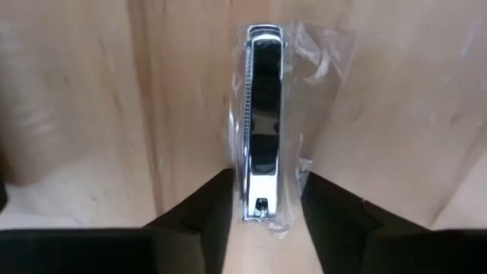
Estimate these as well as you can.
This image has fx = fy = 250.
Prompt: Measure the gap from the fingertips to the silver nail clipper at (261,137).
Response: 2.8 cm

